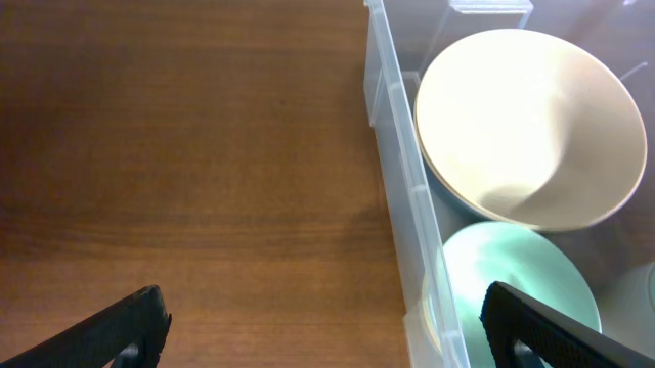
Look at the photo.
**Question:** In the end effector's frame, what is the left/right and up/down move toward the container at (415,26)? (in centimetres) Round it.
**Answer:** It's 9 centimetres right and 7 centimetres up.

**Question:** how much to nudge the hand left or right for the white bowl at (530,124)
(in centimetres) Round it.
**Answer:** About 22 centimetres right.

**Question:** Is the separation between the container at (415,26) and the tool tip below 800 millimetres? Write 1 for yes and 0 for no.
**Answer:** 1

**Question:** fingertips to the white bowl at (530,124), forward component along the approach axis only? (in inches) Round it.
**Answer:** About 11 inches.

